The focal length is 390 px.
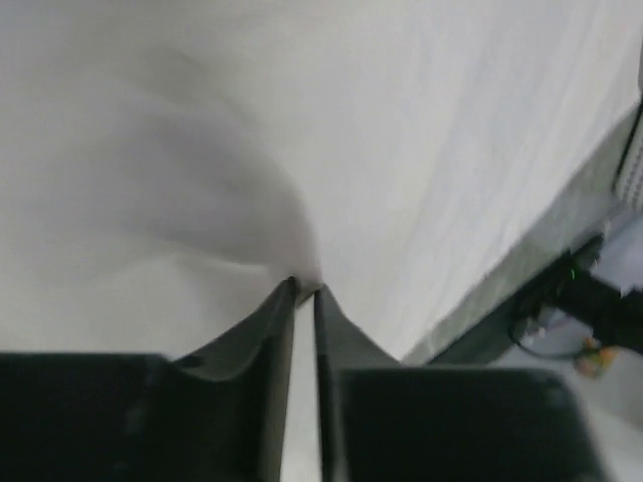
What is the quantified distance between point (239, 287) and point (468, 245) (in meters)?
0.215

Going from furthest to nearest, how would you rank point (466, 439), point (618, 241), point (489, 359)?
point (618, 241)
point (489, 359)
point (466, 439)

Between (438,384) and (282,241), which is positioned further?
(282,241)

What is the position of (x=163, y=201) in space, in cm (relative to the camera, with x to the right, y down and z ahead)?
(-6.4, -1.7, 16.0)

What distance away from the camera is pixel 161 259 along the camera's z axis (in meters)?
0.171

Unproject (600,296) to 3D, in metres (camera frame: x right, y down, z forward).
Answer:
(0.344, 0.065, 0.477)

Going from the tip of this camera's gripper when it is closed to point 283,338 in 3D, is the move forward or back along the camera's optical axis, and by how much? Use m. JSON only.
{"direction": "back", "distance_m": 0.034}

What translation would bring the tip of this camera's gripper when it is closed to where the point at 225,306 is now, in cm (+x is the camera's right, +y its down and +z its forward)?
(-4.4, 1.5, 5.6)

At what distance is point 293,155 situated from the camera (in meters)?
0.186

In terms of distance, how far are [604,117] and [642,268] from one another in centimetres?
50.1

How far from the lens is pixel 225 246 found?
0.188 meters

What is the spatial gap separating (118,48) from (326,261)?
0.493 ft

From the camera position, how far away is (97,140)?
0.444ft

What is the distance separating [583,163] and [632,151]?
0.106 meters

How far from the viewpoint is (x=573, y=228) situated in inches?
18.91

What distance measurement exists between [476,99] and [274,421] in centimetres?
23.1

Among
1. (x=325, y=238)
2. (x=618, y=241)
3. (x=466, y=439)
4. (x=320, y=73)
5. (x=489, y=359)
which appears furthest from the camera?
(x=618, y=241)

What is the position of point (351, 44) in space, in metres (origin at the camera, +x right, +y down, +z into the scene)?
(0.014, -0.090, 0.176)

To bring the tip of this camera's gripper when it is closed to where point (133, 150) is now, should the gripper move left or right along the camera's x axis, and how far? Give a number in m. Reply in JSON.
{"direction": "left", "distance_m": 0.063}

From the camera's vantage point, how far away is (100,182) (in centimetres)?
14.2

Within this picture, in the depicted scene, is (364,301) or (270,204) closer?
(270,204)

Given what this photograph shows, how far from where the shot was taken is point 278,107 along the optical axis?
0.558 ft

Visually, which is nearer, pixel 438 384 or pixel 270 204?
pixel 438 384

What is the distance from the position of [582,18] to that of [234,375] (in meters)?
0.344

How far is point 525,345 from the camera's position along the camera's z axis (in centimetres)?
57.4

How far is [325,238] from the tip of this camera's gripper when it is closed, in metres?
0.081

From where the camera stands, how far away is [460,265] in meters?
0.346
